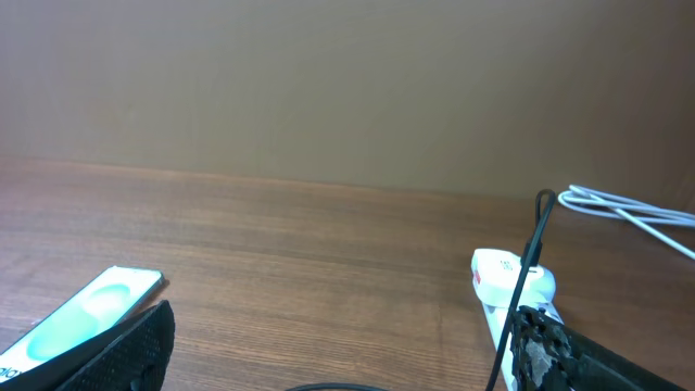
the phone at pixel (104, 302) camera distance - 34.5 cm.
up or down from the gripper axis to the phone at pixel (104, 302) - Down.
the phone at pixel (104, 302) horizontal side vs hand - Left.
